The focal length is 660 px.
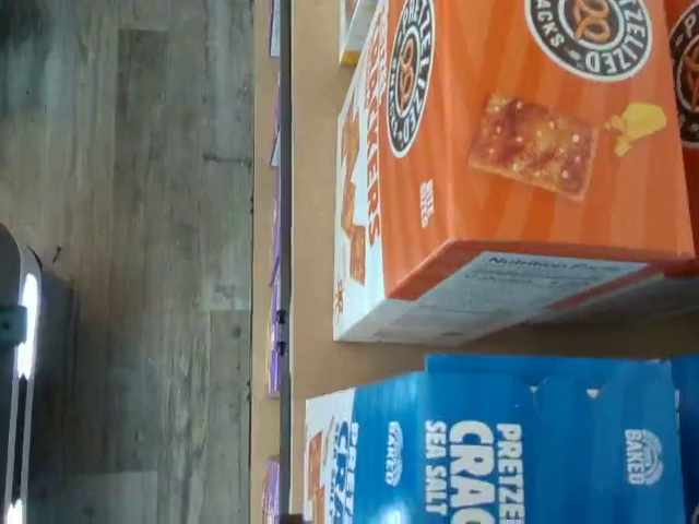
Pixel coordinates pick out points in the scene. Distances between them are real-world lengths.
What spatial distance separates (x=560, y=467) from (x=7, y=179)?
1.112m

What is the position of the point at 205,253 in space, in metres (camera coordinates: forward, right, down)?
(1.099, -0.255, -0.034)

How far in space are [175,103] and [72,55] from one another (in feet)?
0.620

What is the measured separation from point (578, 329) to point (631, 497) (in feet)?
0.795

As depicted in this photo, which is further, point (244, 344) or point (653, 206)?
point (244, 344)

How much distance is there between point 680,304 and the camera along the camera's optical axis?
339 millimetres

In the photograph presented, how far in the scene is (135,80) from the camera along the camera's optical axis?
1147 millimetres

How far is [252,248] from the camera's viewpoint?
3.512ft

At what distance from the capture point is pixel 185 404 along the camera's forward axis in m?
1.038

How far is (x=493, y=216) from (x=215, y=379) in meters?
0.938

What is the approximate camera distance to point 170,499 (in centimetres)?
100.3

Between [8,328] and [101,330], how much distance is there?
0.362 metres

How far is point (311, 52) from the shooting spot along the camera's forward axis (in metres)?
0.414

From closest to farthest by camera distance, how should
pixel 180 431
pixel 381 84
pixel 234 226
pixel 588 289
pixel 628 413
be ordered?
pixel 628 413, pixel 588 289, pixel 381 84, pixel 180 431, pixel 234 226

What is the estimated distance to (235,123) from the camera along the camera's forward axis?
1.162 meters

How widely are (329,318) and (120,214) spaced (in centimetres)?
81.3

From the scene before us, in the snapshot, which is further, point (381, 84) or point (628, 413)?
point (381, 84)

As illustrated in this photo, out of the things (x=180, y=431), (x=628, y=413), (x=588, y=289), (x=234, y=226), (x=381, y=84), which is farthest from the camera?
(x=234, y=226)

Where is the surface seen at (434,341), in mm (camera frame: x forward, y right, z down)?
(355, 41, 36)

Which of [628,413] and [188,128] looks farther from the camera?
[188,128]

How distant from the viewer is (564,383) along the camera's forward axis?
0.538 feet

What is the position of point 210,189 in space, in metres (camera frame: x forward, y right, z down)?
(1.126, -0.254, -0.144)

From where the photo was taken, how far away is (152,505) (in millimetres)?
995
